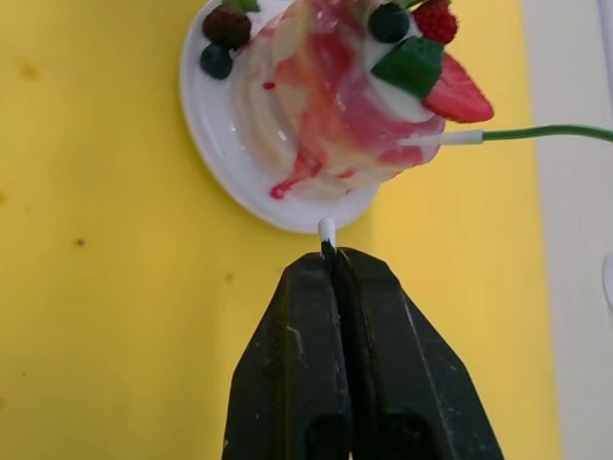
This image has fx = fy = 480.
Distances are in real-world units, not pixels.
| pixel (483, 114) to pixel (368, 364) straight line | 0.146 m |
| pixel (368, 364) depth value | 0.066 m |
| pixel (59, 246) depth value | 0.157 m |
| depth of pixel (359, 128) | 0.171 m |
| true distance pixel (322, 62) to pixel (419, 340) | 0.122 m |
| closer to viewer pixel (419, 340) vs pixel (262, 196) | pixel (419, 340) |
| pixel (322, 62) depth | 0.166 m |
